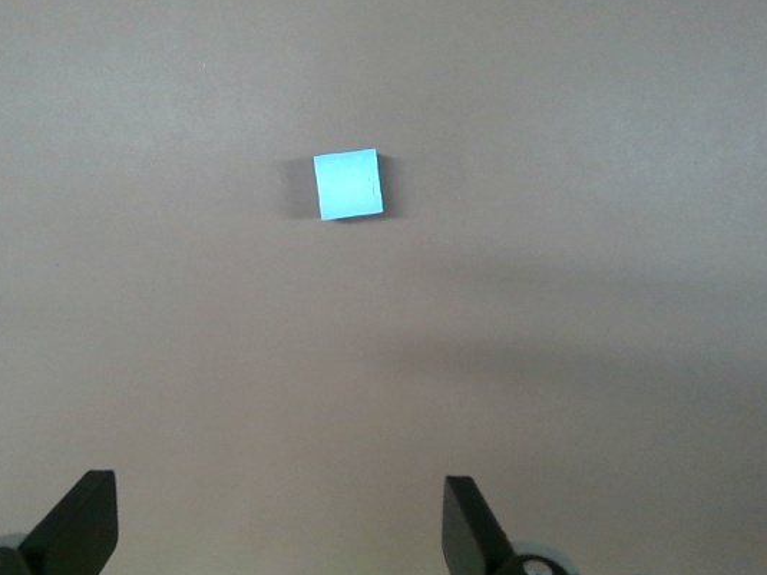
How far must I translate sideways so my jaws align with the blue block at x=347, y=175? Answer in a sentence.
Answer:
The lateral move that lines the hand up with the blue block at x=347, y=175 is 1.6 in right.
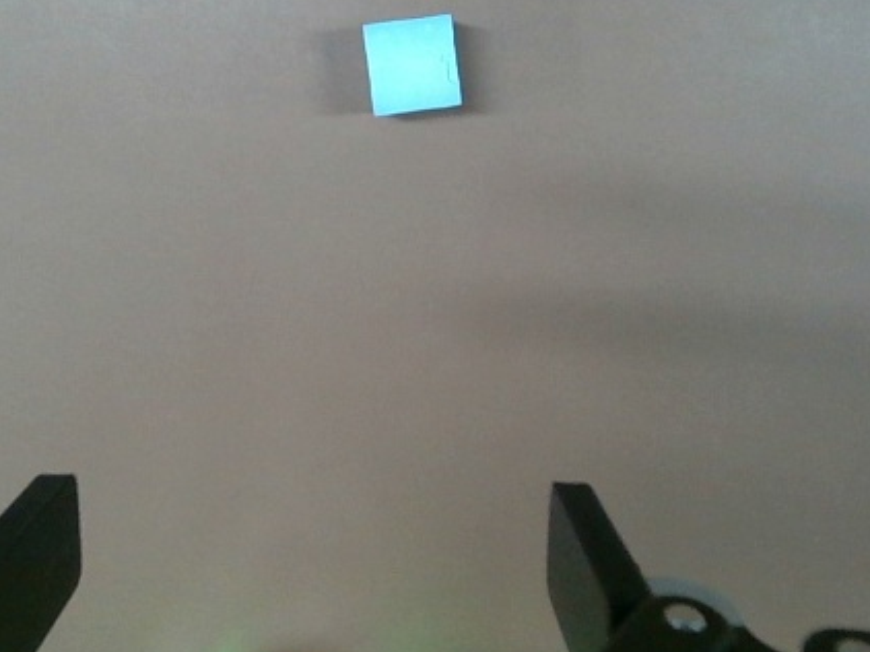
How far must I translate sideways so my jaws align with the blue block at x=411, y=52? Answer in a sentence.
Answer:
The lateral move that lines the hand up with the blue block at x=411, y=52 is 1.6 in right.
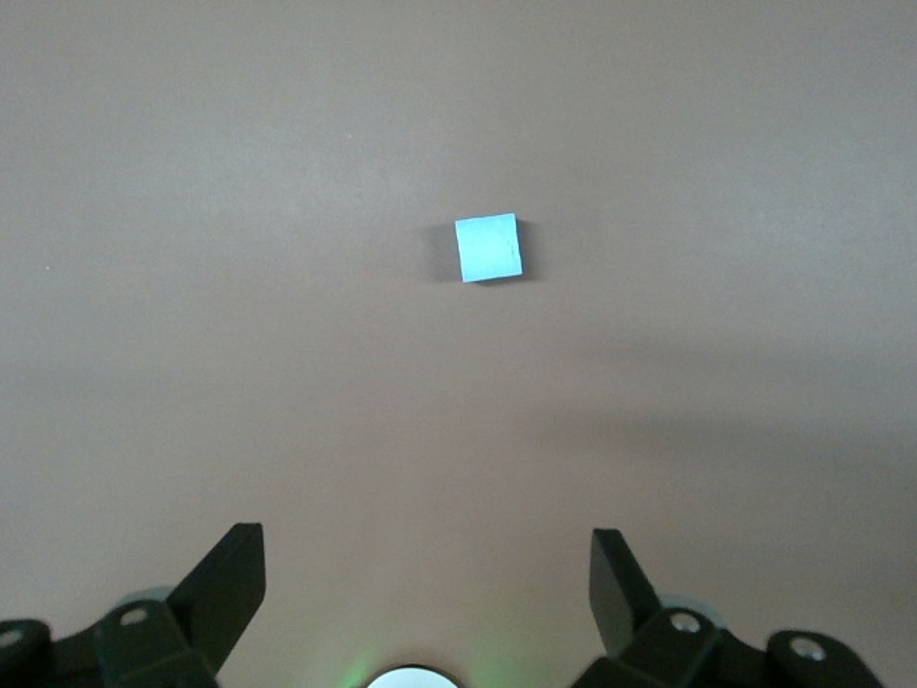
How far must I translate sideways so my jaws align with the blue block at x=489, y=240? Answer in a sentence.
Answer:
The lateral move that lines the hand up with the blue block at x=489, y=240 is 1.4 in right.
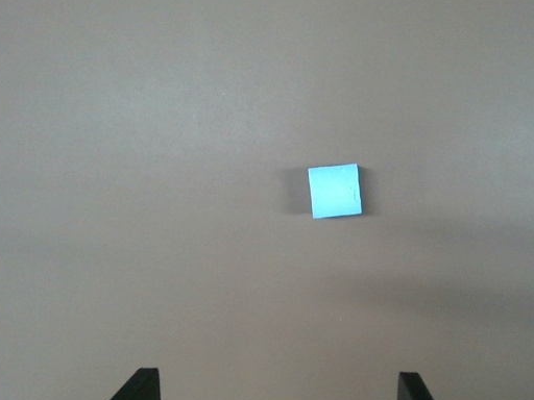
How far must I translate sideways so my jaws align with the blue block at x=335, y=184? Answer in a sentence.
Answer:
The lateral move that lines the hand up with the blue block at x=335, y=184 is 1.8 in right.
